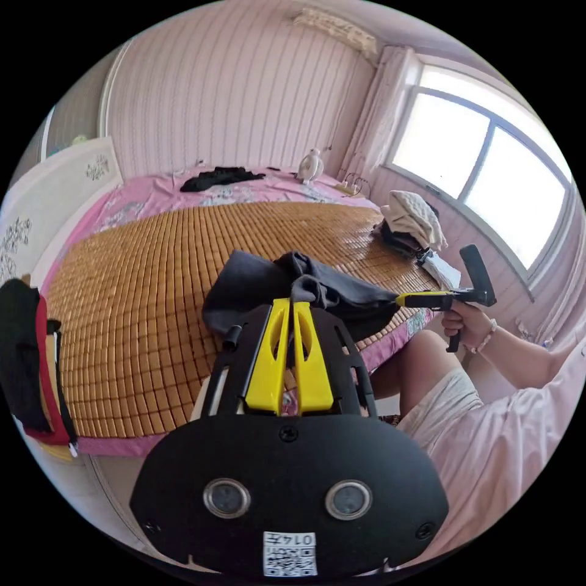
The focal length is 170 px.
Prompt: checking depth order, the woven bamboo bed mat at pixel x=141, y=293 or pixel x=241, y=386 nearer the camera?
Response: pixel x=241, y=386

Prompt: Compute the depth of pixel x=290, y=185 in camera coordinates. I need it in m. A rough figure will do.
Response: around 1.34 m

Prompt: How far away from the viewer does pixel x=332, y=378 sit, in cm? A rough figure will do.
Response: around 7 cm

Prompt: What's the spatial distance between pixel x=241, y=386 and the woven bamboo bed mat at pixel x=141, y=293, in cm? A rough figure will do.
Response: around 57 cm

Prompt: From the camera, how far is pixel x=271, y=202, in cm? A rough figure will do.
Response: around 100 cm

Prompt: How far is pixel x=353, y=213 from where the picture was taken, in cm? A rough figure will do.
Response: around 120 cm

